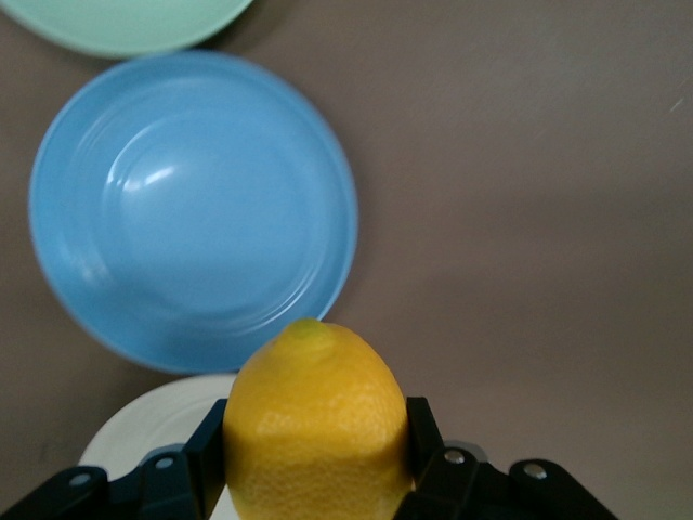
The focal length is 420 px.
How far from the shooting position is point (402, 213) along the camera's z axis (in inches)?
11.21

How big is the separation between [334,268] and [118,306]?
14.4 centimetres

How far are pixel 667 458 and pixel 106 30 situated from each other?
0.499m

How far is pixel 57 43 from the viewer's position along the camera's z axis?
0.845 ft

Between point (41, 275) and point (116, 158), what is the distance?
0.101m

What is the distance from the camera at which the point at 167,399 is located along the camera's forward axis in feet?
0.914

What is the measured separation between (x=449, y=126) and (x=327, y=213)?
100 millimetres

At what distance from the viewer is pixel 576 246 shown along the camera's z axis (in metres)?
0.293

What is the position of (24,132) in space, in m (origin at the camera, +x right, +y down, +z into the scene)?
(-0.209, -0.083, 0.267)

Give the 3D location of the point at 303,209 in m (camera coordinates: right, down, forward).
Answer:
(-0.029, -0.033, 0.268)

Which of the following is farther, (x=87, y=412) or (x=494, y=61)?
(x=87, y=412)

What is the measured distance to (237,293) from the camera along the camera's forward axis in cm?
28.0

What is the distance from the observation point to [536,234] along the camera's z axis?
0.291 m

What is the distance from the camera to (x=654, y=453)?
328 mm

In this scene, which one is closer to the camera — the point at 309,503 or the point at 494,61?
the point at 309,503

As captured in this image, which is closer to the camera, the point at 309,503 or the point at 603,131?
the point at 309,503

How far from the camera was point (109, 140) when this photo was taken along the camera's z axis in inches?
10.12

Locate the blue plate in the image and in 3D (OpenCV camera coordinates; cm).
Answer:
[195,206], at (-9.9, -3.6, 26.9)

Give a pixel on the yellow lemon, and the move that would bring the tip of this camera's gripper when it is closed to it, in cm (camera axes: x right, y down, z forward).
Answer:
(314, 423), offset (0.1, -1.4, -4.5)
